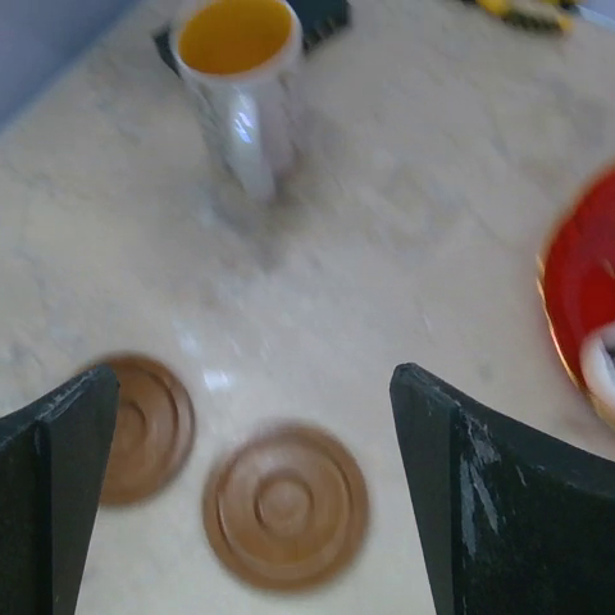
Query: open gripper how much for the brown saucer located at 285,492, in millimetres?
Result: 109 millimetres
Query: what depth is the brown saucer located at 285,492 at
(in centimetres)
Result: 37.6 centimetres
